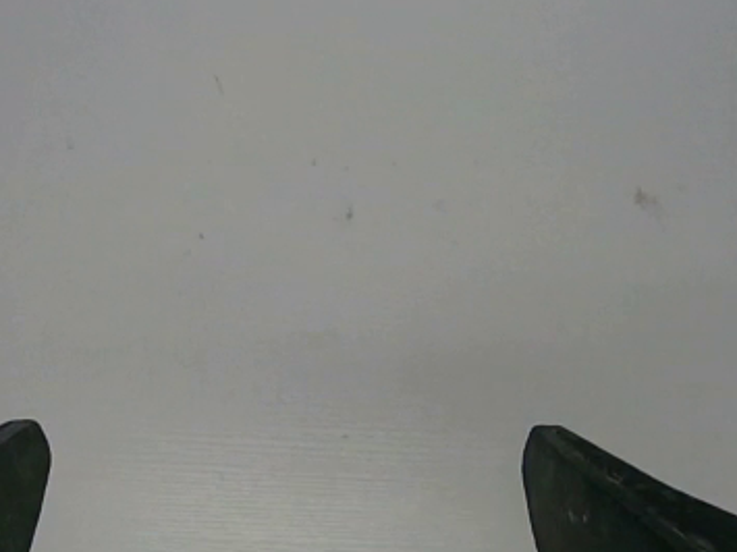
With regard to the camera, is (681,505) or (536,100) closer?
(681,505)

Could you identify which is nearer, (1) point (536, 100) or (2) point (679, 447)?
(2) point (679, 447)

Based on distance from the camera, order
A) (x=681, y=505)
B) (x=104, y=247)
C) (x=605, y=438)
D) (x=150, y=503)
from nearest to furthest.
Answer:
1. (x=681, y=505)
2. (x=150, y=503)
3. (x=605, y=438)
4. (x=104, y=247)

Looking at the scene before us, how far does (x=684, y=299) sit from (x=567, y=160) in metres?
0.115

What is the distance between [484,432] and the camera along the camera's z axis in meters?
0.468

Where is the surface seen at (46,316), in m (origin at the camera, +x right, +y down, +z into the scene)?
(-0.196, 0.025, 0.481)

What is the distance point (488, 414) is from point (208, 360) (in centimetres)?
16.8

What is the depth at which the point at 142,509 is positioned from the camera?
44.0 centimetres

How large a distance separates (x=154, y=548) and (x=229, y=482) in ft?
0.180

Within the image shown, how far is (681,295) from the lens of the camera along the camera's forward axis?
509mm

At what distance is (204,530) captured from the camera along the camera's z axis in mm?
438

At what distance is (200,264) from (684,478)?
31.1 centimetres

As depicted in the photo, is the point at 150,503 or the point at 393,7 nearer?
the point at 150,503

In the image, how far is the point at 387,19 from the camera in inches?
22.82

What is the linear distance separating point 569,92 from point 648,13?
0.294 ft

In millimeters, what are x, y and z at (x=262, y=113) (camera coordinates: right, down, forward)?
(-71, -107, 545)

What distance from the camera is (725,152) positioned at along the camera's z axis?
0.550 metres

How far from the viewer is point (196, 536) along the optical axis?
0.436m

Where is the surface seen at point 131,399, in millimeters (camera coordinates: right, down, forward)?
(-139, 72, 464)

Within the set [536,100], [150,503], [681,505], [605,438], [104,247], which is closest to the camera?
[681,505]

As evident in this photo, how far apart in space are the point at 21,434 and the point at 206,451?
33.2cm

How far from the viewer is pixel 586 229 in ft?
1.716

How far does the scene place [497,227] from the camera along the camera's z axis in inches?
20.49
